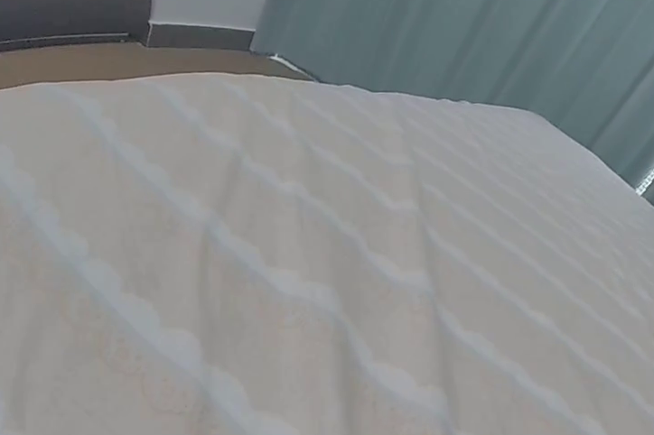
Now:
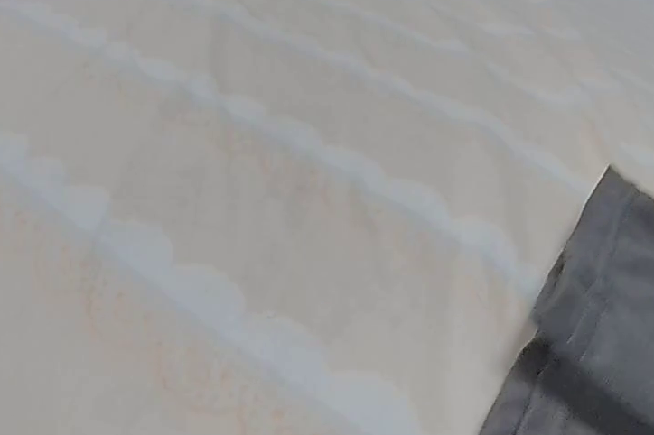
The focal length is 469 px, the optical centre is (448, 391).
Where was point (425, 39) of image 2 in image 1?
[144, 328]
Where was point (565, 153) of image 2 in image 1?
out of view
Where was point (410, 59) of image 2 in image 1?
[87, 391]
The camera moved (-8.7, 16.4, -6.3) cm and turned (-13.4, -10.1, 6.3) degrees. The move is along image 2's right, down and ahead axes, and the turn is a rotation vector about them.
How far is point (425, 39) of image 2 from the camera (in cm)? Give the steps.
Same point in image 1: (144, 328)
Lens distortion: too large to triangulate
Depth by eye ~ 25.1 cm
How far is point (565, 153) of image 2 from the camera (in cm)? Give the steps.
Same point in image 1: out of view, so can't triangulate
Depth by eye ~ 21.7 cm
